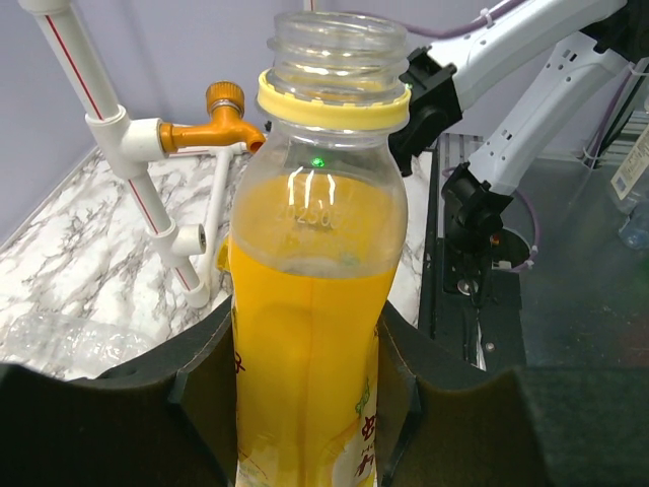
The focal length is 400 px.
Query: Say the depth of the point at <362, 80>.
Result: Maybe 6.8 cm.
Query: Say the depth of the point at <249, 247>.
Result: Maybe 8.4 cm.
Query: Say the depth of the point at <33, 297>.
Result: Maybe 61.4 cm.
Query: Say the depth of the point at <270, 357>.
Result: Maybe 9.2 cm.
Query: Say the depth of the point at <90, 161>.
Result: Maybe 83.2 cm.
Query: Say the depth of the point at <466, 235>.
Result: Maybe 60.8 cm.
